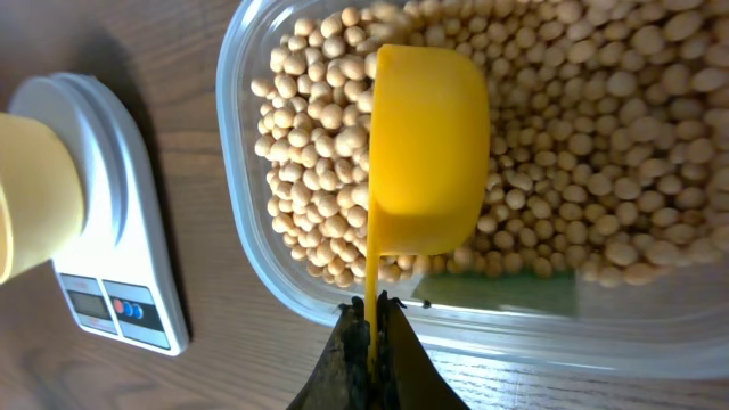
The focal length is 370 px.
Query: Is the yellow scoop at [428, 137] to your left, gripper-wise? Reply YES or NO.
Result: NO
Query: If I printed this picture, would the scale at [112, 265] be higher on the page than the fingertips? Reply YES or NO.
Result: YES
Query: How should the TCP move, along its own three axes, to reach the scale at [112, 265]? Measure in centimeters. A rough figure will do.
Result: left by 19 cm / down by 9 cm / forward by 17 cm
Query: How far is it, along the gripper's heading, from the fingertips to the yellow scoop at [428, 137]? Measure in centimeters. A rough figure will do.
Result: 2 cm
